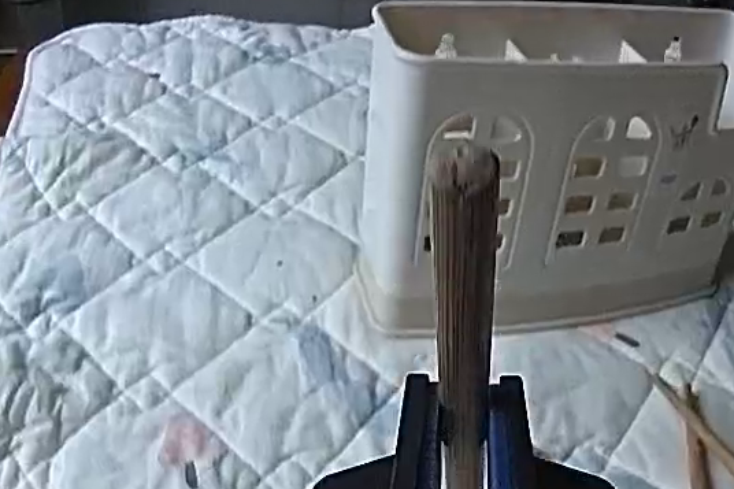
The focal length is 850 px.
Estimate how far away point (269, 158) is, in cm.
52.5
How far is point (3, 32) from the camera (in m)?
0.696
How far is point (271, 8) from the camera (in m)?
0.795
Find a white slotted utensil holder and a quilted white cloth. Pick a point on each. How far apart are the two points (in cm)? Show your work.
White slotted utensil holder: at (621, 122), depth ≈ 36.5 cm
Quilted white cloth: at (141, 375), depth ≈ 36.1 cm
Gap across the image ≈ 24.5 cm
Depth gap = 36.5 - 36.1 = 0.4 cm
Straight-line distance = sqrt(gap across the image^2 + depth gap^2) = sqrt(24.5^2 + 0.4^2) = 24.5 cm
